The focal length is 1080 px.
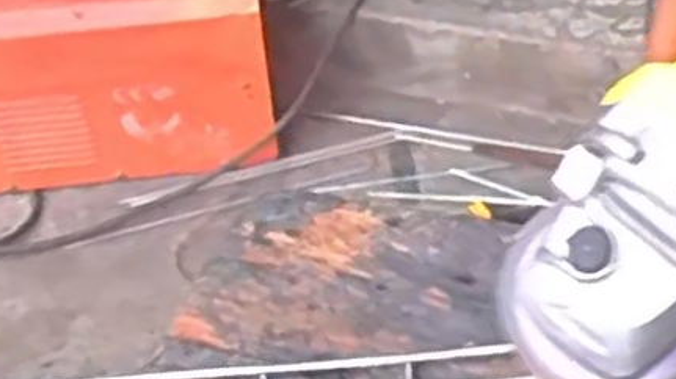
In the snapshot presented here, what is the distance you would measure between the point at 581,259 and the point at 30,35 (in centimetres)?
78.9

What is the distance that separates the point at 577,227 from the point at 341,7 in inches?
33.21

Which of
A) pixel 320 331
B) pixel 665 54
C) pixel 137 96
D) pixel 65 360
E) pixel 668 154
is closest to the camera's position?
pixel 668 154

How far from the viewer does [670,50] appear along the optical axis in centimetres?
35.4

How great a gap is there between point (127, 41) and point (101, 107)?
0.08m

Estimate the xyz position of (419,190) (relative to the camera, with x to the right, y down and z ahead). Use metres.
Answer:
(0.082, 0.001, 1.078)

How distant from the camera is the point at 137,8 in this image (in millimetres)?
1009

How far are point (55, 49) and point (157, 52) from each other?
0.10 m

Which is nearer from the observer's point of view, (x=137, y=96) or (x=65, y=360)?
(x=65, y=360)

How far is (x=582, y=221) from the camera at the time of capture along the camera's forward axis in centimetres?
34.0

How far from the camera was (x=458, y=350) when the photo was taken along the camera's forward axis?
415mm

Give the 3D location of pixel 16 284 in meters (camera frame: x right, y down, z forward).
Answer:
(-0.301, 0.088, 1.028)

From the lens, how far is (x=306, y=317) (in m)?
0.44

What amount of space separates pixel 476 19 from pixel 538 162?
0.17m

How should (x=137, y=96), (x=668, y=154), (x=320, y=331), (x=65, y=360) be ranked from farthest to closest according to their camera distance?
(x=137, y=96)
(x=65, y=360)
(x=320, y=331)
(x=668, y=154)

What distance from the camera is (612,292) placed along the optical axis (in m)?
0.33

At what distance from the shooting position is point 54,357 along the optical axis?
0.95 m

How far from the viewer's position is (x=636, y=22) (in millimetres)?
1073

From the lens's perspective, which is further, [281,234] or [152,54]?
[152,54]

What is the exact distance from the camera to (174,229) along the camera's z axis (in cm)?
107.0

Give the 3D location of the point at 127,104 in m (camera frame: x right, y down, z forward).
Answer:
(-0.207, -0.084, 1.066)

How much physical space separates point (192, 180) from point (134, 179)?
0.06 metres

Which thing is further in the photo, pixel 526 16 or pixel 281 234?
pixel 526 16
